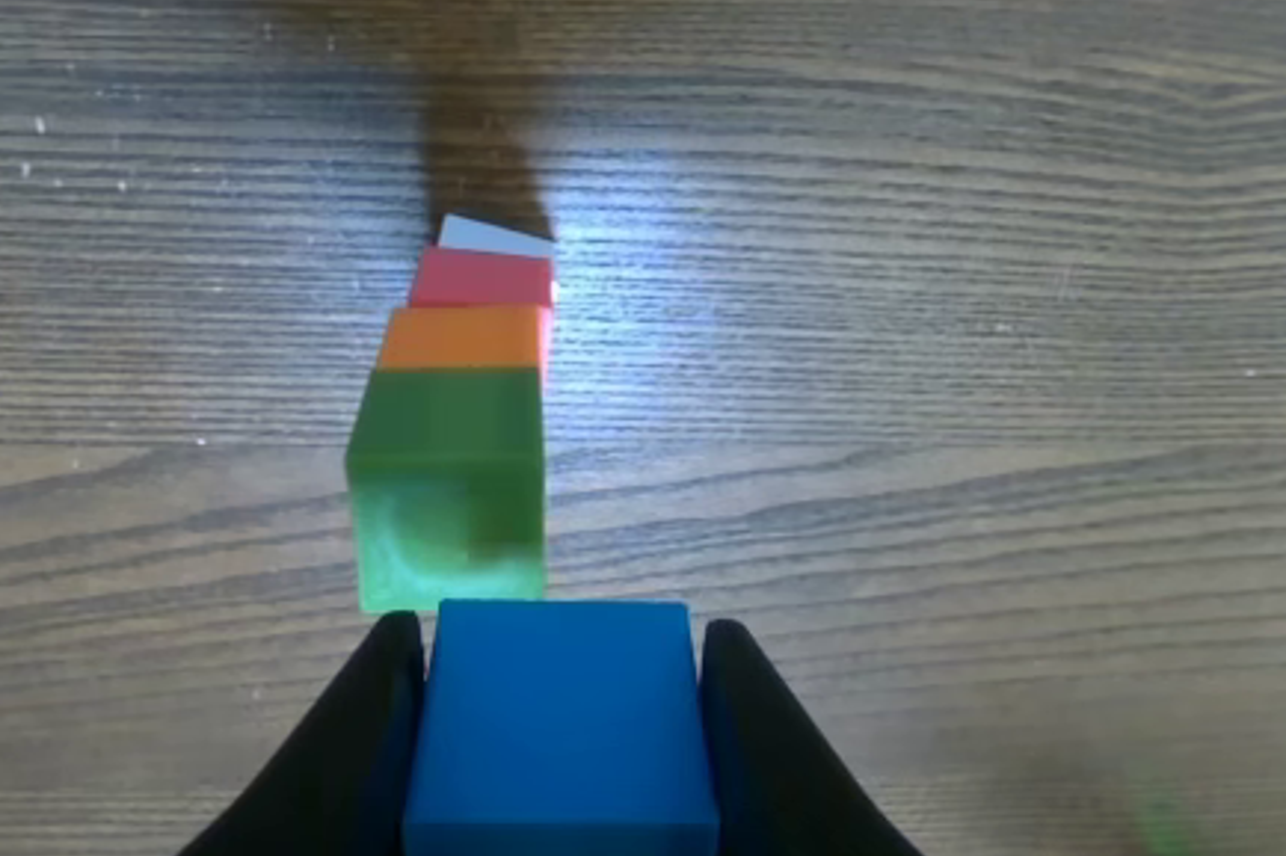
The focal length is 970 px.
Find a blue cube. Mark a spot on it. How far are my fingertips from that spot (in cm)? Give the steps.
Where the fingertips would meet: at (558, 670), depth ≈ 9.9 cm
Blue cube: at (561, 792), depth ≈ 8.1 cm
Ahead = object depth - fingertip depth = 8.1 - 9.9 = -1.8 cm
Right of the fingertips ≈ 0.0 cm
Down from the fingertips ≈ 0.4 cm
Distance = sqrt(ahead^2 + right^2 + down^2) = sqrt((-1.8)^2 + 0.0^2 + 0.4^2) = 1.8 cm
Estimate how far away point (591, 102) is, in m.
0.21
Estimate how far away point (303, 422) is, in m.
0.24
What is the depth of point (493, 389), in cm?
14.3
